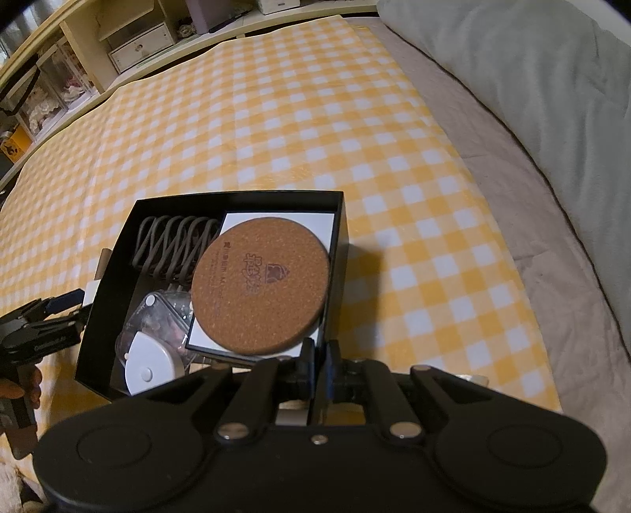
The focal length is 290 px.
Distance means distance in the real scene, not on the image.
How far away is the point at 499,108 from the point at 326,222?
28.2 cm

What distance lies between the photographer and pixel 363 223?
10.20 inches

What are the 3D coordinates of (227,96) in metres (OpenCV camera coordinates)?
(-0.143, -0.270, 0.370)

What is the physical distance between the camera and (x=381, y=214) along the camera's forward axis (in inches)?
10.24

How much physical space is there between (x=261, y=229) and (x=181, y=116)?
0.330 meters

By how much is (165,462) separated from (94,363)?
22.3 centimetres

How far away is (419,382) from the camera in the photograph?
2.95 inches

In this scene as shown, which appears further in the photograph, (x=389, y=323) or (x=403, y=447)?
(x=389, y=323)

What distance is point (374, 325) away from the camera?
0.221 m

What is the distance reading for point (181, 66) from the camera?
0.446 meters

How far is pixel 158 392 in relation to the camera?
65 mm

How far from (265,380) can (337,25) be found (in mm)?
616

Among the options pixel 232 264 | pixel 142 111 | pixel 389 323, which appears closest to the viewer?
pixel 232 264

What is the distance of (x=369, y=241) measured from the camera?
0.251 meters

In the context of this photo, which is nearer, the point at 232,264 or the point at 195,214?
the point at 232,264

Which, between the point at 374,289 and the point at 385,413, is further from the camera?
the point at 374,289

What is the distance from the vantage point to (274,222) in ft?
0.672

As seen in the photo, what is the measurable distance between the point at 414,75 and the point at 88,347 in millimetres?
517

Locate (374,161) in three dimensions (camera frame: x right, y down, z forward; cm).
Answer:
(5.6, -11.5, 28.4)

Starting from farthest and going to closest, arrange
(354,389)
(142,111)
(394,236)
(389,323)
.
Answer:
(142,111) > (394,236) > (389,323) > (354,389)

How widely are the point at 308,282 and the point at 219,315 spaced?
0.062 metres

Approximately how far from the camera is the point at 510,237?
237 mm

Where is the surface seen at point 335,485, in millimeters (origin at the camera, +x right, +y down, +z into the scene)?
(2, 37, 41)
